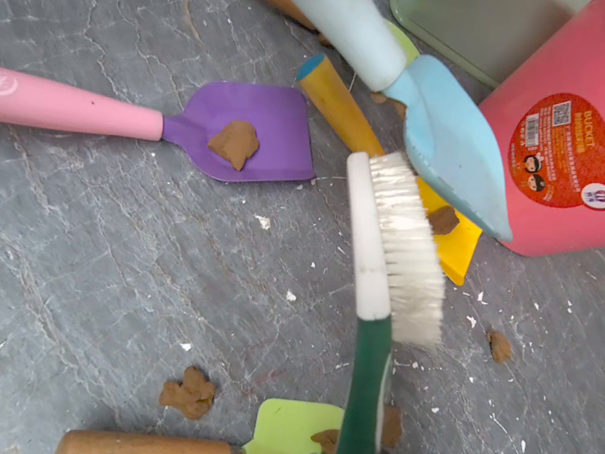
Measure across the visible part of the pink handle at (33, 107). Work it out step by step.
True size: about 2.3 cm
Edges: (29, 125), (41, 78)
Size in pixels = sqrt((41 - 29)^2 + (125 - 78)^2) = 49 px
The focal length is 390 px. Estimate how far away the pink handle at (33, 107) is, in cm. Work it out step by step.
Distance = focal length * true size / size in pixels = 390 * 2.3 / 49 = 18.3 cm
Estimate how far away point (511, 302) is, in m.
0.37
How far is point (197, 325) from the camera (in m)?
0.24
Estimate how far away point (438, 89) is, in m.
0.17
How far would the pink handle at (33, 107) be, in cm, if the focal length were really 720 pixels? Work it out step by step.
Distance = focal length * true size / size in pixels = 720 * 2.3 / 49 = 33.8 cm
